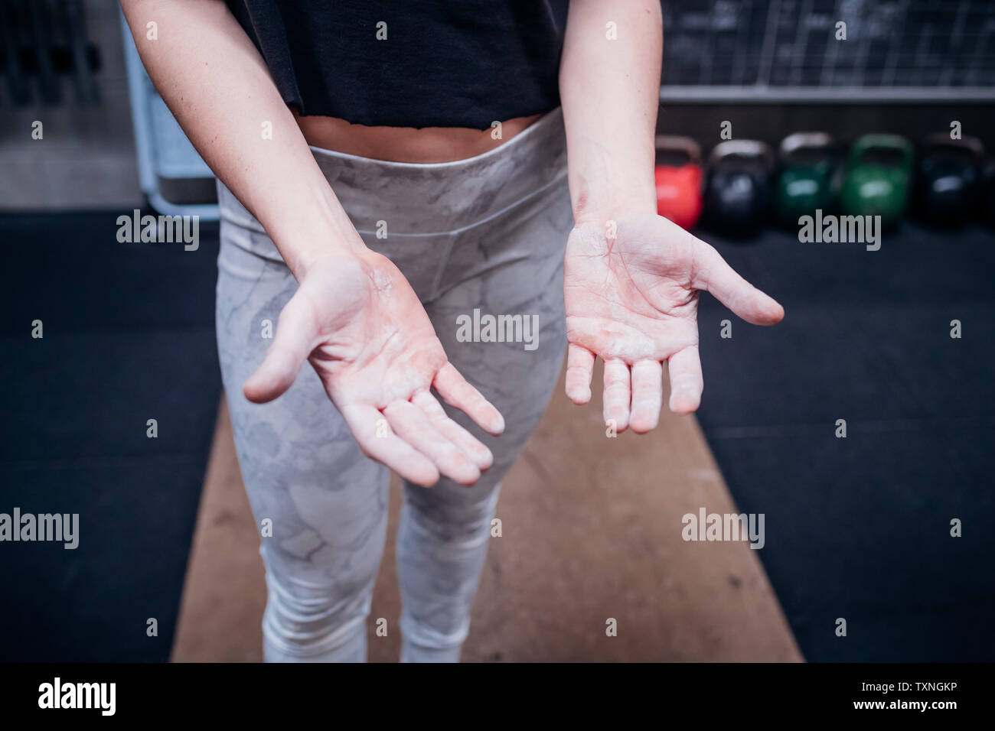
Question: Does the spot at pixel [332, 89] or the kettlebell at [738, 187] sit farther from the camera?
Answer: The kettlebell at [738, 187]

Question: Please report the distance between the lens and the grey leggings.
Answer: 127 cm

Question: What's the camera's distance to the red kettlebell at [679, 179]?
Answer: 275 cm

